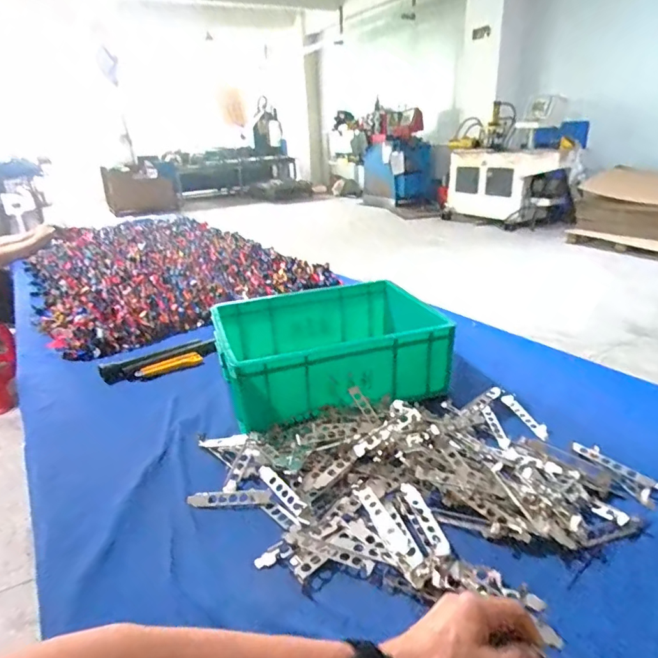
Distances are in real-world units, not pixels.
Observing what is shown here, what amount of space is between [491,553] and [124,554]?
447mm

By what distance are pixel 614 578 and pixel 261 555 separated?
0.405 metres

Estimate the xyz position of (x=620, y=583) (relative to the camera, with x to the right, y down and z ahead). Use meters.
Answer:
(0.323, 0.283, 0.511)

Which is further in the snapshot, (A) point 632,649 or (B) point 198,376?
(B) point 198,376

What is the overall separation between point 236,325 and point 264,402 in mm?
274

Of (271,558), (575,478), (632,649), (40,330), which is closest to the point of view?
(632,649)

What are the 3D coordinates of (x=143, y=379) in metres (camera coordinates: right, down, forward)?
(-0.406, 0.112, 1.028)

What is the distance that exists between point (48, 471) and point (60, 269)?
1526 millimetres

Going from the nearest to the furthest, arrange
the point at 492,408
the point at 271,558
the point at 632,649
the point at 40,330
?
the point at 632,649 → the point at 271,558 → the point at 492,408 → the point at 40,330

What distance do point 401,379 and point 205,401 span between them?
0.377 metres

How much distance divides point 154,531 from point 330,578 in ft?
0.804

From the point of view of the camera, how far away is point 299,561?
548 millimetres

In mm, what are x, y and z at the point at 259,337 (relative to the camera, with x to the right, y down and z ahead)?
(-154, 20, 1045)

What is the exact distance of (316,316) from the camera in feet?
3.523

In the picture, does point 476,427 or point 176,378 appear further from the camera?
point 176,378

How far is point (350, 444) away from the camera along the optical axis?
71.3 cm

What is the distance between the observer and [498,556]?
54.6 centimetres

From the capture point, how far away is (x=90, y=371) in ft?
3.650

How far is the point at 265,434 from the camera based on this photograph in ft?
2.537

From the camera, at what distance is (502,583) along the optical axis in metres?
0.501

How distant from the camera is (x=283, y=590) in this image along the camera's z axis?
519 millimetres

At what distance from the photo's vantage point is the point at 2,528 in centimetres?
179.3

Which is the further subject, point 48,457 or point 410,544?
point 48,457
